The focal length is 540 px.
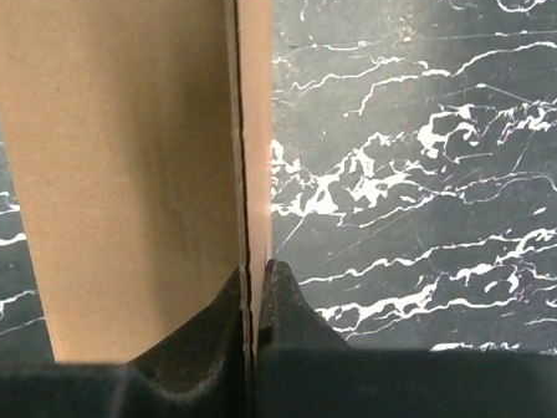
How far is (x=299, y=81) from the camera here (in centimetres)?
32.6

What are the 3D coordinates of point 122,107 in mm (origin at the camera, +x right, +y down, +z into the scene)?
(-41, -27, 143)

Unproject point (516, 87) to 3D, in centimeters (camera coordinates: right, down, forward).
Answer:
(16.0, -8.2, 35.7)

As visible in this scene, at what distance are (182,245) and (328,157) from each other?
20.4 centimetres

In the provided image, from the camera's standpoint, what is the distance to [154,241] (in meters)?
0.158

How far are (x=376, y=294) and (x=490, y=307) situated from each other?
103mm

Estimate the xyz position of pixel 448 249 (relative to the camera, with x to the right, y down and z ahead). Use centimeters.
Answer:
(12.6, 3.0, 39.8)

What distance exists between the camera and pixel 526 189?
392 millimetres

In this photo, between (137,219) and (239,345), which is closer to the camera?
(239,345)

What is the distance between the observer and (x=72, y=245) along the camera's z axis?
155 mm

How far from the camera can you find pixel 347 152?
0.351m

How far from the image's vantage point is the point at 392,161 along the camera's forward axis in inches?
14.16

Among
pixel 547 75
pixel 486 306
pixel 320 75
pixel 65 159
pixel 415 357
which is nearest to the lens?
pixel 415 357

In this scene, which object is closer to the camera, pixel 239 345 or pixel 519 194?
pixel 239 345

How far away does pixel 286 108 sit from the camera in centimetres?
33.1

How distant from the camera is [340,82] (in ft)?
1.088

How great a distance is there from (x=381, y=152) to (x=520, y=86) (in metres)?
0.105

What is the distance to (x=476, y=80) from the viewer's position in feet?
1.148

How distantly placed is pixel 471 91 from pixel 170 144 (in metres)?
0.264

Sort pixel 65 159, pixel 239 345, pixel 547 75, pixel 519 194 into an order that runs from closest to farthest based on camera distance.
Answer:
pixel 239 345, pixel 65 159, pixel 547 75, pixel 519 194

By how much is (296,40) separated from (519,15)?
147 mm

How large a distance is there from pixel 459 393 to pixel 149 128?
0.127 meters
